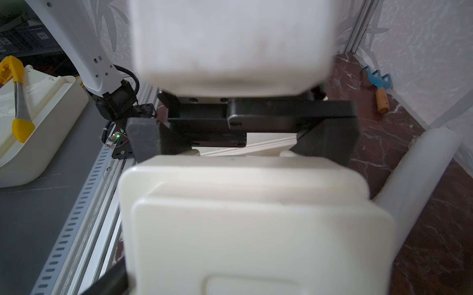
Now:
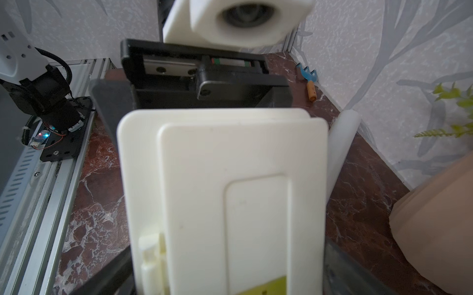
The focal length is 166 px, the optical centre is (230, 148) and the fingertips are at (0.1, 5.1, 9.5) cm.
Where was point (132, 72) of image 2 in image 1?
[168, 103]
